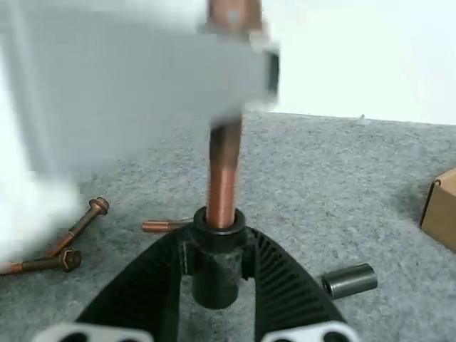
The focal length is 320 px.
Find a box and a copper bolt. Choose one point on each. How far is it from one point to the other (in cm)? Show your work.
Box: at (437, 224), depth ≈ 24.9 cm
Copper bolt: at (67, 261), depth ≈ 26.8 cm
Difference across the image ≈ 29.8 cm
Depth difference = 26.8 - 24.9 = 1.9 cm
Total distance = √(difference across the image² + depth difference²) = √(29.8² + 1.9²) = 29.9 cm
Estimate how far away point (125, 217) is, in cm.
32.3
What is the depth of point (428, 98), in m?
0.397
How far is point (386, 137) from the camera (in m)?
0.386
